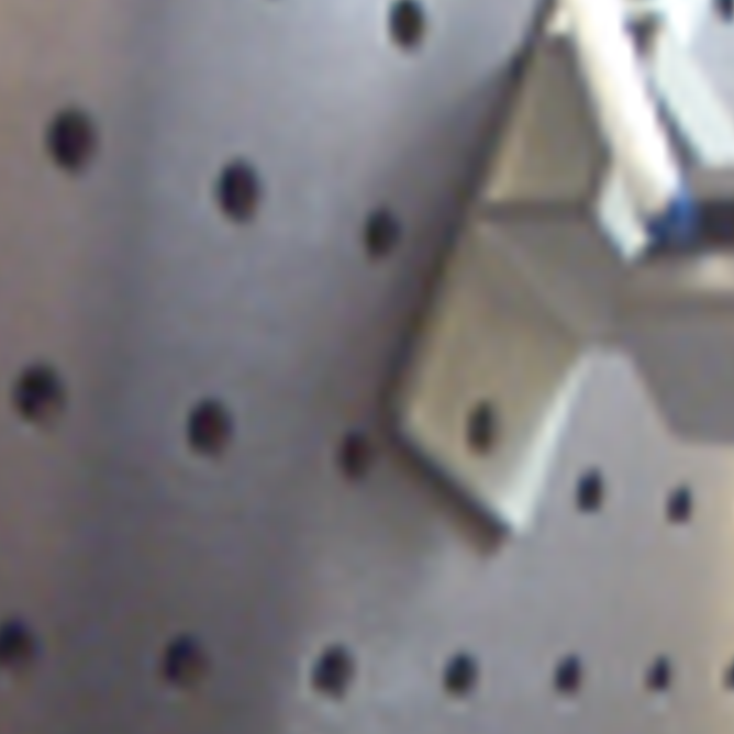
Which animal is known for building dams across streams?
The beaver
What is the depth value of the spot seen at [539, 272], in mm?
180 mm
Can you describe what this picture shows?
It is a blurry close-up of a grey surface with rows of dark round holes, with an angular metallic-looking piece against it on the right and a pale bar at the top right.
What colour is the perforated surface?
The perforated surface is grey.
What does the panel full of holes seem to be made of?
It seems to be made of metal.
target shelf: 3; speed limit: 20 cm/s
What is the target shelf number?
Shelf 3
